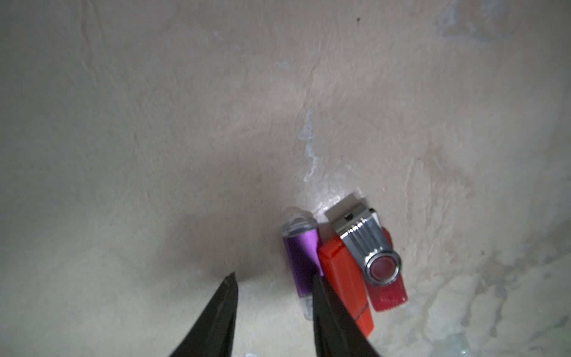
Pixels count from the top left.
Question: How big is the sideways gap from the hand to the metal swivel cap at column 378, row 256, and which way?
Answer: 46 mm right.

